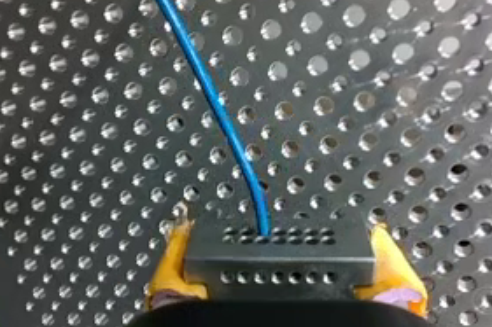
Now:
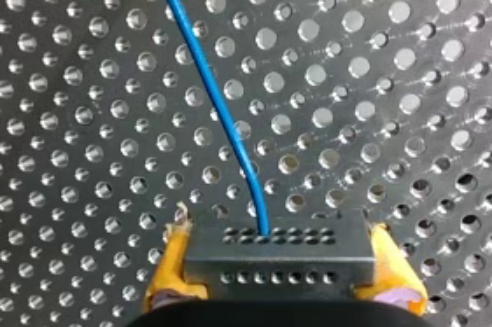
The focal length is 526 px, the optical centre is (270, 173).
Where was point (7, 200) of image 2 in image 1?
[31, 170]
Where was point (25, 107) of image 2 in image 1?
[46, 85]
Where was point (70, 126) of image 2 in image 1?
[88, 105]
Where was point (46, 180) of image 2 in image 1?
[66, 154]
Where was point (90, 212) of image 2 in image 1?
[106, 184]
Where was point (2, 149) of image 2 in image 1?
[25, 124]
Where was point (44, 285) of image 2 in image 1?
[63, 251]
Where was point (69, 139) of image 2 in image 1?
[86, 116]
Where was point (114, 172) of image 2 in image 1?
[128, 149]
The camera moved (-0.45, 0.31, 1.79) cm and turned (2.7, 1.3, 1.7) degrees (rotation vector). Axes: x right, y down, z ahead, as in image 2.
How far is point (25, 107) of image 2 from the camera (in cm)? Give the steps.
Match in image 1: (46, 85)
Lens distortion: small
With the camera's turn undone = (46, 85) rotated by (-2.7, -1.3, -1.7) degrees = (31, 116)
Parallax in y = 116 - 107 = 9 px, too small to triangulate
Depth ≈ 27.7 cm
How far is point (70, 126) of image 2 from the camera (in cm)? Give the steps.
Match in image 1: (88, 105)
Lens distortion: small
With the camera's turn undone = (88, 105) rotated by (-2.7, -1.3, -1.7) degrees = (74, 135)
Parallax in y = 135 - 126 = 9 px, too small to triangulate
Depth ≈ 27.3 cm
